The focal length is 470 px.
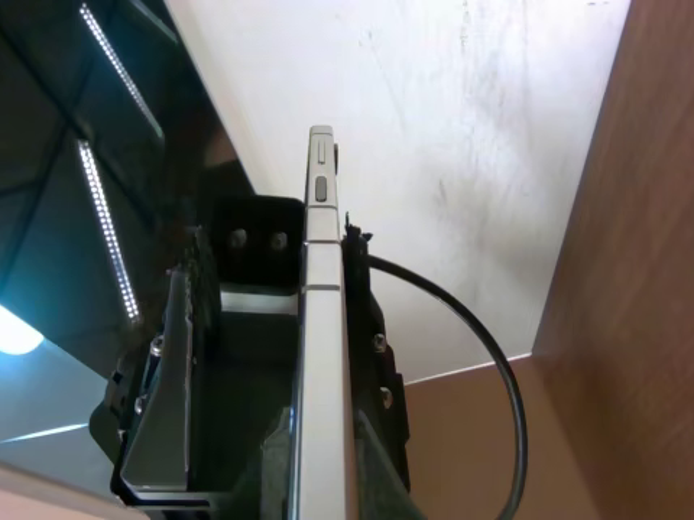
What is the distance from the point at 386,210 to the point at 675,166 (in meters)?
0.294

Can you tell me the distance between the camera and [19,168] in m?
0.519

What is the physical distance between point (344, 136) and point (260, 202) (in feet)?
0.987

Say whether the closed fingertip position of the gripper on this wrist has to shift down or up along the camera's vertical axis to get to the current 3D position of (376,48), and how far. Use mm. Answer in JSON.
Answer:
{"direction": "up", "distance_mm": 225}

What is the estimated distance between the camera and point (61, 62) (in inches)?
17.02

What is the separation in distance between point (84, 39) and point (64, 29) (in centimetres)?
1.7

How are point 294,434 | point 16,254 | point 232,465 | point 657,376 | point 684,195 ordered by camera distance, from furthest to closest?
1. point 16,254
2. point 657,376
3. point 684,195
4. point 232,465
5. point 294,434

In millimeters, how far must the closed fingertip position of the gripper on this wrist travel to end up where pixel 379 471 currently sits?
30

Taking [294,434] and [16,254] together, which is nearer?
[294,434]

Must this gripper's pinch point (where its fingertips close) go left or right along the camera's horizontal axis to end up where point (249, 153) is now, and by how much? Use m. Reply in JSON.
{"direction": "left", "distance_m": 0.101}

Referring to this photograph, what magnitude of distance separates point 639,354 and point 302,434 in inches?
22.94

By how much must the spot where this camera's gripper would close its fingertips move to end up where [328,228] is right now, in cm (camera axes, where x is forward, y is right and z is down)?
(2.0, -0.1, -4.2)

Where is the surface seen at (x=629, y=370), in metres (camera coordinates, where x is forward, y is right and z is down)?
(0.570, 0.338, 0.133)

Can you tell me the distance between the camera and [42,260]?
0.645 m

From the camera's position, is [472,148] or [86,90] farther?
[472,148]

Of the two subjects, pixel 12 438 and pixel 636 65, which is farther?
pixel 12 438

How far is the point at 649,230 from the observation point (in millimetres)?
468

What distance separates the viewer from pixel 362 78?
44.2 cm

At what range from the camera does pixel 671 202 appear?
0.427 metres

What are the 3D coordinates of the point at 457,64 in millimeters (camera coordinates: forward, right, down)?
(442, 104, -184)

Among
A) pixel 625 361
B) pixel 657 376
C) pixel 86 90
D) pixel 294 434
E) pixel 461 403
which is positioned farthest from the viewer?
pixel 461 403

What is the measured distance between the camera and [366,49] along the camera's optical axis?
0.421 m

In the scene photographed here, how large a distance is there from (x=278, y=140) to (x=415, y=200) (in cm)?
18.8

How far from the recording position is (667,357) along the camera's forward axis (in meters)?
0.486

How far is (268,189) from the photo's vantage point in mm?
539

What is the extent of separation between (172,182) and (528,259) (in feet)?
1.674

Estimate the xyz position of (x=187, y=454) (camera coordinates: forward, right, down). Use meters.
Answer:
(0.131, -0.045, 0.055)
